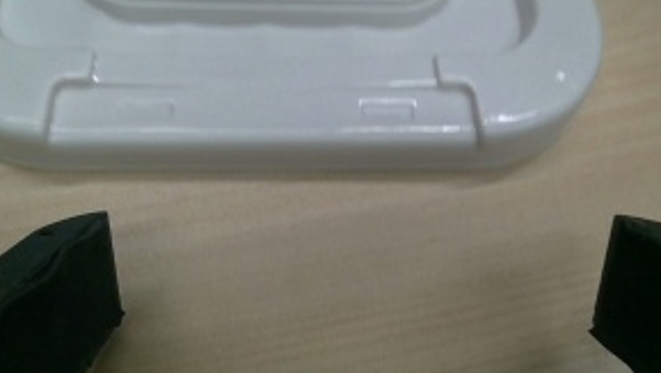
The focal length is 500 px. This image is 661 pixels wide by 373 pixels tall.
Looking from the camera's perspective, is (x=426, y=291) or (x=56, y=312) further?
(x=426, y=291)

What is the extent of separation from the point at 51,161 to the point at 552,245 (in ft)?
0.38

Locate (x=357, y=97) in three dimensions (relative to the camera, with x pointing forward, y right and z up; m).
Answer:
(0.116, 0.006, 0.020)

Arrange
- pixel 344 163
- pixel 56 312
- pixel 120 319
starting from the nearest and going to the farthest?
pixel 56 312, pixel 120 319, pixel 344 163

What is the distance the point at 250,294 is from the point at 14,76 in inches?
2.77

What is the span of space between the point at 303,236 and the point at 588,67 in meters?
0.08

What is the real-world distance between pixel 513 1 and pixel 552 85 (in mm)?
34

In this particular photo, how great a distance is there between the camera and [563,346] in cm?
10.6

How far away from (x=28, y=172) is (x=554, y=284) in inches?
4.82

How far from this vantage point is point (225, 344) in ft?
0.33

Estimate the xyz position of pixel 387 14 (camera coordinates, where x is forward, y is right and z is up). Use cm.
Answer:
(12.9, 1.4, 4.4)

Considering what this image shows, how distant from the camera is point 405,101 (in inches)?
4.59

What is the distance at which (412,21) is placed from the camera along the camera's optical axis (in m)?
0.13

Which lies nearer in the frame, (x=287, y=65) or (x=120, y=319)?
(x=120, y=319)

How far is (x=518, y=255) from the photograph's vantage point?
0.375 feet

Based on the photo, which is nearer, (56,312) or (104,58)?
(56,312)

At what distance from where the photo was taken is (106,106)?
0.11m

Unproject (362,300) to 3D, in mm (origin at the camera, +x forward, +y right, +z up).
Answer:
(106, 7, -25)

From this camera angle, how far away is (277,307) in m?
0.10

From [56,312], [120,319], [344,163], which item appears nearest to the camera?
[56,312]

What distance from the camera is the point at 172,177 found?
11.5 centimetres

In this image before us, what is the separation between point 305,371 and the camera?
0.323 ft
